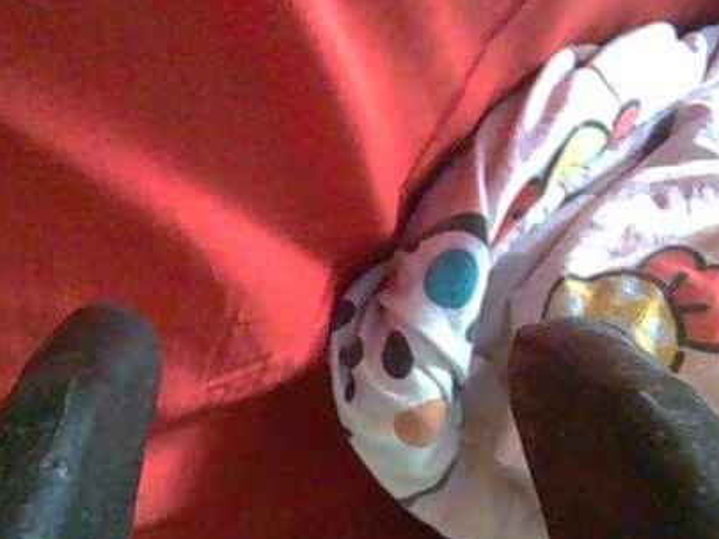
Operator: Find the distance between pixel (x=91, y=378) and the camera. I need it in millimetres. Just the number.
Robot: 74
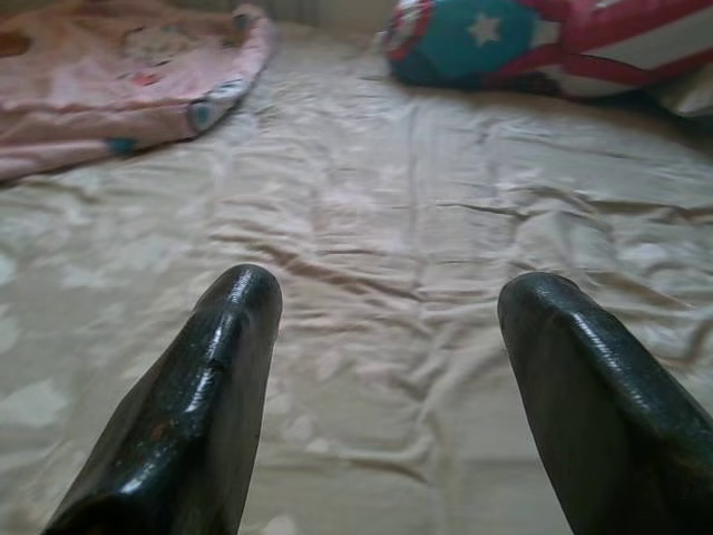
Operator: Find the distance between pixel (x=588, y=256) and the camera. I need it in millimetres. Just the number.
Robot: 525
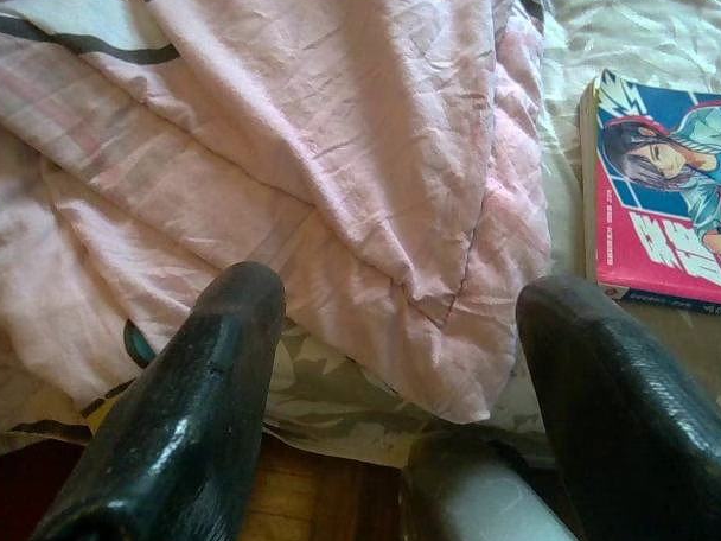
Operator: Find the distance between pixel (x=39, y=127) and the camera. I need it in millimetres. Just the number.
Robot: 215
